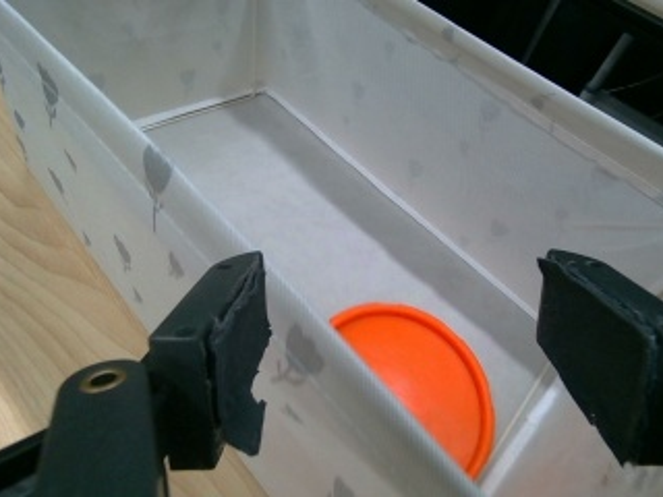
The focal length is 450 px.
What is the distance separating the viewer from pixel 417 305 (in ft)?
1.296

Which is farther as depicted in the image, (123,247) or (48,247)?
(48,247)

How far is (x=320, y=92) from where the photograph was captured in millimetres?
495

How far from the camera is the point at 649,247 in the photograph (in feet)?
1.023

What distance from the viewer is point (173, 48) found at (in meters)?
0.444

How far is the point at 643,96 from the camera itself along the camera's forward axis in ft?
4.915

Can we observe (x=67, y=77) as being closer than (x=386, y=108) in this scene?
Yes

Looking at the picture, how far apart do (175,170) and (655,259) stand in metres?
0.327

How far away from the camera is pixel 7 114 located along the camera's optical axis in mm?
454

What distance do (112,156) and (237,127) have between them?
0.307m

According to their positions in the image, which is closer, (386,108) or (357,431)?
(357,431)

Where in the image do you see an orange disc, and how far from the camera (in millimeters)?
[423,377], 341 millimeters

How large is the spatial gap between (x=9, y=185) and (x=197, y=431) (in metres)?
0.424

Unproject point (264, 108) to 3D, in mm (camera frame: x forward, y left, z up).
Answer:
(532, 77, 163)

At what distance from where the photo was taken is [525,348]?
384mm

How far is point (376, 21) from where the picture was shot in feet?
1.319

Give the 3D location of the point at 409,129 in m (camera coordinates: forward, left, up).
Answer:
(0.429, -0.075, 0.115)
